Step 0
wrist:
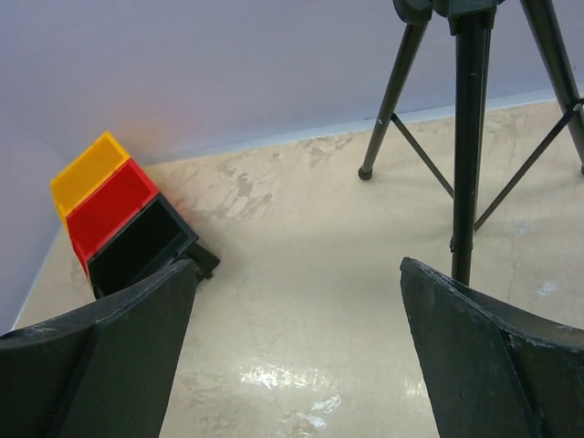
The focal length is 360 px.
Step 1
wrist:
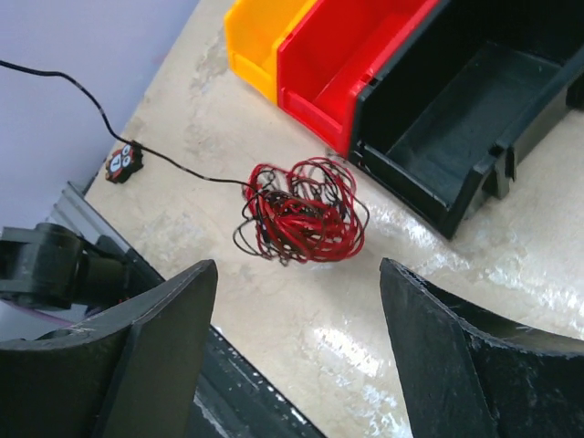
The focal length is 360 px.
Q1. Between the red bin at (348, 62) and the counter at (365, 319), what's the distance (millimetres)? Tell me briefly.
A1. About 280 mm.

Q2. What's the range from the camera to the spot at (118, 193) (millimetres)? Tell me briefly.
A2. Close to 570 mm.

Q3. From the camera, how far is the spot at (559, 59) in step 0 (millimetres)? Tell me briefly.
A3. Roughly 234 mm.

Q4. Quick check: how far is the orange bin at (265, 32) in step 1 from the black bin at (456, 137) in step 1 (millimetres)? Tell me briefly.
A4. Approximately 284 mm.

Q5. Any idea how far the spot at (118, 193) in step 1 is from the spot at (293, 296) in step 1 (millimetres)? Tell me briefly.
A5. The distance is about 378 mm.

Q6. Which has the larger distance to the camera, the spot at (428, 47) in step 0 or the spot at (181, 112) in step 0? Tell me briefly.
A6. The spot at (181, 112) in step 0 is deeper.

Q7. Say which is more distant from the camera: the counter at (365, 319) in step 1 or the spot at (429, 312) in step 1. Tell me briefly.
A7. The counter at (365, 319) in step 1, I'd say.

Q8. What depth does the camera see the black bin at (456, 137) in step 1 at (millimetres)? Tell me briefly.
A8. Estimated at 315 mm.

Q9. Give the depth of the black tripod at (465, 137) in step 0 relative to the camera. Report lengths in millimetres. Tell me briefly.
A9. It's roughly 206 mm from the lens.

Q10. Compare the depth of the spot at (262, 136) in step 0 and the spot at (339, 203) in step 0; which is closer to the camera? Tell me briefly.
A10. It looks like the spot at (339, 203) in step 0 is nearer.

